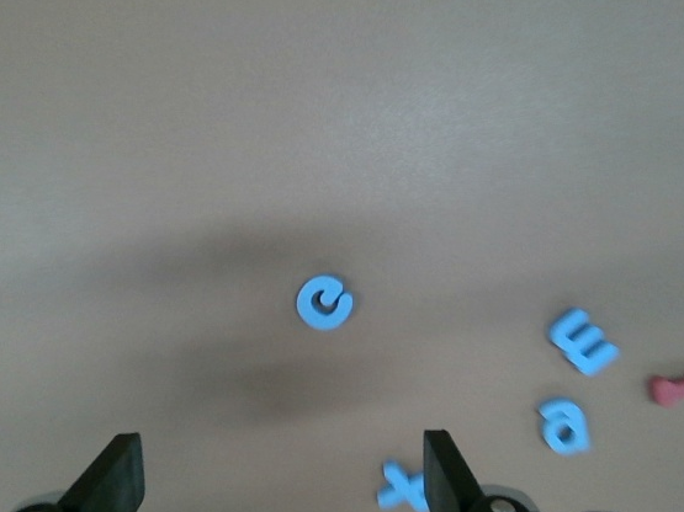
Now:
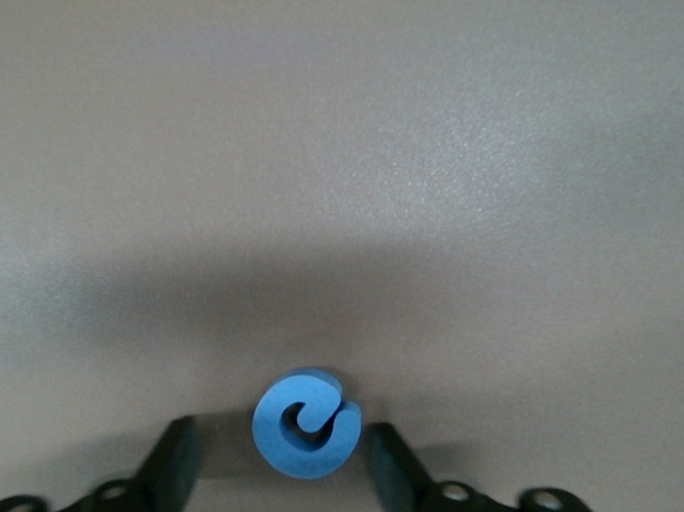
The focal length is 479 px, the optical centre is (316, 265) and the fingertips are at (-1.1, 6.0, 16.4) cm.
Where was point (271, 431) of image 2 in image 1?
[307, 306]
